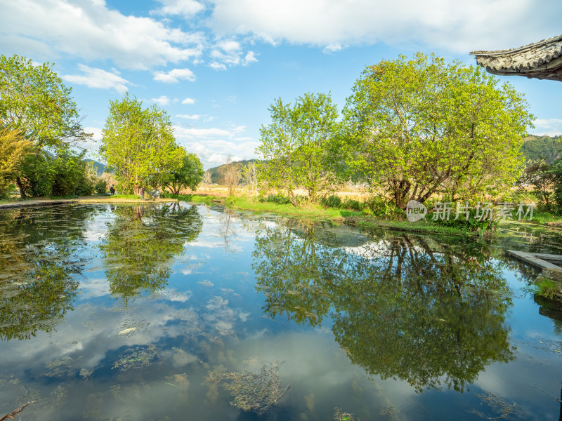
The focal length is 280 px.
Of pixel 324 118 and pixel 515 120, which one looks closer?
pixel 515 120

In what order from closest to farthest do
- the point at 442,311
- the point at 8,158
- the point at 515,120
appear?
the point at 442,311
the point at 515,120
the point at 8,158

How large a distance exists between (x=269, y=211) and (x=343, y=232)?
1038 cm

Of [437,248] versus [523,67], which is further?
[437,248]

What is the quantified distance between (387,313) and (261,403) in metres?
2.84

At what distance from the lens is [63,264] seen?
6.92 m

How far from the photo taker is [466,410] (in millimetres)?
2771

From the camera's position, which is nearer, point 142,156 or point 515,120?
point 515,120

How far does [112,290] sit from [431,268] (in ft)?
25.1

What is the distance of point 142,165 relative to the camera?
30766 mm

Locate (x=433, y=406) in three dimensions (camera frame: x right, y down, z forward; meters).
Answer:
(1.52, 1.96, 2.80)

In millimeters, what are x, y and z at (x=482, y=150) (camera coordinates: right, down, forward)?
(9286, -2761, 12914)

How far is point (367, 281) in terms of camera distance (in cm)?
636

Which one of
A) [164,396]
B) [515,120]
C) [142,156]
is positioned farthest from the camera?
[142,156]

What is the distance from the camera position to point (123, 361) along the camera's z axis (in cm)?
331

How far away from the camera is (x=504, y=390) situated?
3090 mm

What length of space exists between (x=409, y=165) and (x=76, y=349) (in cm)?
1488

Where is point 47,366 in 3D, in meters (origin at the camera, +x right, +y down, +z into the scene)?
(-2.63, 1.76, 3.16)

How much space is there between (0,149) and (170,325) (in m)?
25.1

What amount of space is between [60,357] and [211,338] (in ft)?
5.77

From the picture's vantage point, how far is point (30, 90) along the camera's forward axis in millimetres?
25688

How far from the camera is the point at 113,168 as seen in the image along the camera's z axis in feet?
105

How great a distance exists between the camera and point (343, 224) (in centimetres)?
1675
